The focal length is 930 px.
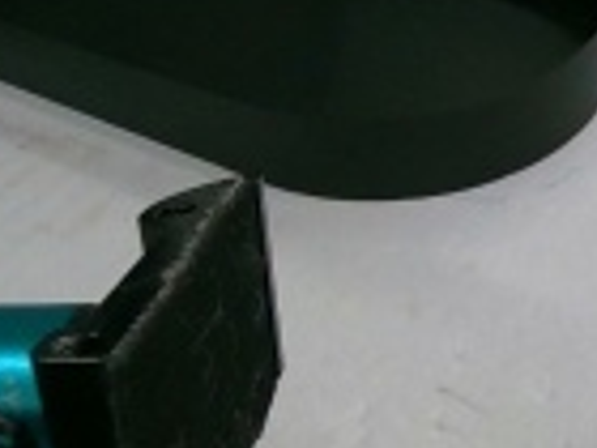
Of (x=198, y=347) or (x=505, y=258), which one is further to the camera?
(x=505, y=258)

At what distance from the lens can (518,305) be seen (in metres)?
0.237

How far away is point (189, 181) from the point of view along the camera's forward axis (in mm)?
298

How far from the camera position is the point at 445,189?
0.273 metres

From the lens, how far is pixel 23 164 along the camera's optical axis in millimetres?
319

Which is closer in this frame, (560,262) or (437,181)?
(560,262)

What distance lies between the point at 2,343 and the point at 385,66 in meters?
0.259

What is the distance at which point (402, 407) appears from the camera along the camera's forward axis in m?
0.219

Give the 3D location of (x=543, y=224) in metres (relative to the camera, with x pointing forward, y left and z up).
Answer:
(0.259, -0.070, 0.000)

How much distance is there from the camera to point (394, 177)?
0.271 meters

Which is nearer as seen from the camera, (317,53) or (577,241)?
(577,241)

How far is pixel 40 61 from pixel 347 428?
177mm

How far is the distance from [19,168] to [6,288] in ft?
0.181

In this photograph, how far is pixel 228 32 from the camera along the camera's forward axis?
0.364 metres

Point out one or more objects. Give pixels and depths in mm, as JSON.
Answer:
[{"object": "tray", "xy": [253, 2], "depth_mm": 381}]

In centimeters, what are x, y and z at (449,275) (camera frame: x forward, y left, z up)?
(24.9, -4.1, -1.4)

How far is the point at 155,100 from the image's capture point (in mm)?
300

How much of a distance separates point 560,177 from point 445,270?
52 mm
